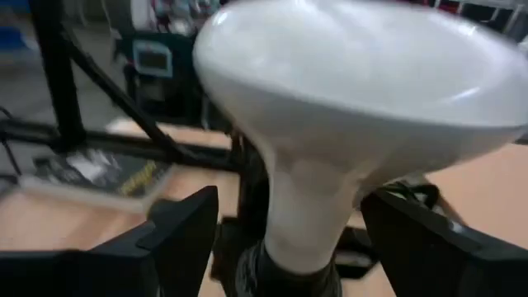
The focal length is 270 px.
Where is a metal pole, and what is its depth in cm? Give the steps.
Pixel: (64, 86)
Endpoints: (46, 75), (72, 70)
Size in pixels = sqrt((72 - 46)^2 + (75 - 70)^2) = 26 px
Real size: about 4.6 cm
Distance = focal length * real size / size in pixels = 270 * 4.6 / 26 = 47.8 cm
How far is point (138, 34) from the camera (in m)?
2.15
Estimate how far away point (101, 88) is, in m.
0.50
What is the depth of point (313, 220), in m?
0.11
